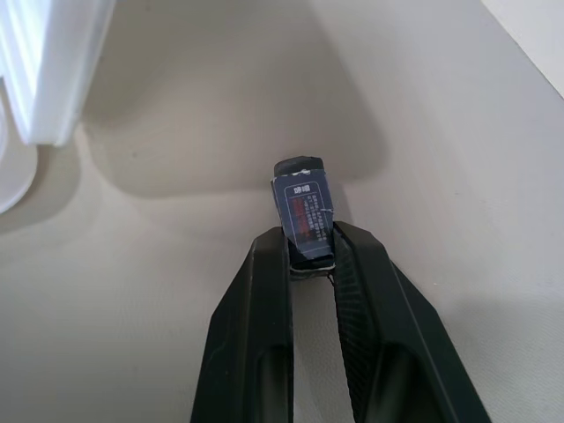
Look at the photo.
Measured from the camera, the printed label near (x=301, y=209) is 9.4 cm away.
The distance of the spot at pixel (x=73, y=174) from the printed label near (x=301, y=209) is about 6.9 cm.
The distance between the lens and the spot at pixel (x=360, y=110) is 12.0 cm.
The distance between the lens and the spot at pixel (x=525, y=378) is 9.0 cm.
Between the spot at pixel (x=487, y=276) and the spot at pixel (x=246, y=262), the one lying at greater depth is the spot at pixel (x=487, y=276).
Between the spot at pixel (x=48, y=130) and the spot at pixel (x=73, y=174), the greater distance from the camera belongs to the spot at pixel (x=73, y=174).
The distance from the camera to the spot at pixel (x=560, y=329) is 9.5 cm.
